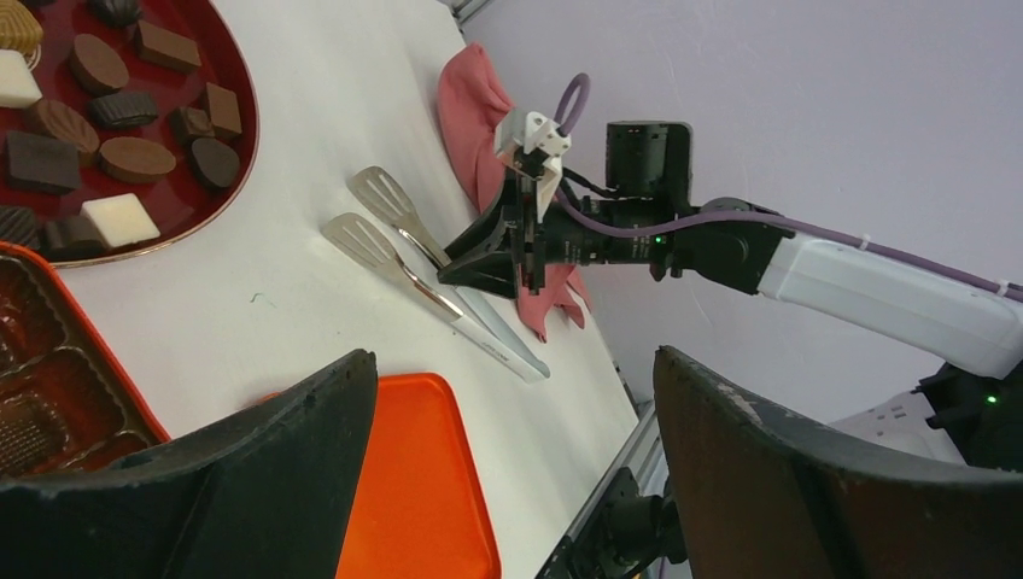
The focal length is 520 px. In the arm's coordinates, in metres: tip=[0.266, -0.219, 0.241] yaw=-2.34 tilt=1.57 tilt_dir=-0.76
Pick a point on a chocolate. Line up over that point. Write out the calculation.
Chocolate: at (40, 156)
Going straight down, the gripper lands at: (169, 515)
Offset right in the picture: about -0.131 m
Offset up in the picture: about 0.139 m
Picture right, in the arm's axes = (cos(yaw), sin(yaw)) = (cos(-2.34), sin(-2.34)) = (-0.696, -0.718)
Picture up, in the arm's axes = (-sin(yaw), cos(yaw)) = (0.718, -0.696)
Move = offset right * picture right + offset up * picture up = -0.131 * (-0.696, -0.718) + 0.139 * (0.718, -0.696) = (0.191, -0.003) m
New position = tip + move = (0.266, -0.219) + (0.191, -0.003) = (0.457, -0.222) m
Length of the move = sqrt(0.191^2 + (-0.003)^2) = 0.191 m
Already lined up (within 0.02 m)? 0.191 >= 0.02, so no
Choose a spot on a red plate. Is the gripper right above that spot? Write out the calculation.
Red plate: at (182, 205)
Going straight down, the gripper lands at: (169, 515)
Offset right in the picture: about -0.067 m (measured in the arm's xy plane; from this camera angle, the point appears right of the landing spot)
Offset up in the picture: about 0.169 m
Picture right, in the arm's axes = (cos(yaw), sin(yaw)) = (cos(-2.34), sin(-2.34)) = (-0.696, -0.718)
Picture up, in the arm's axes = (-sin(yaw), cos(yaw)) = (0.718, -0.696)
Move = offset right * picture right + offset up * picture up = -0.067 * (-0.696, -0.718) + 0.169 * (0.718, -0.696) = (0.168, -0.070) m
New position = tip + move = (0.266, -0.219) + (0.168, -0.070) = (0.434, -0.289) m
Length of the move = sqrt(0.168^2 + (-0.070)^2) = 0.182 m
Lined up (within 0.02 m)? 0.182 >= 0.02, so no
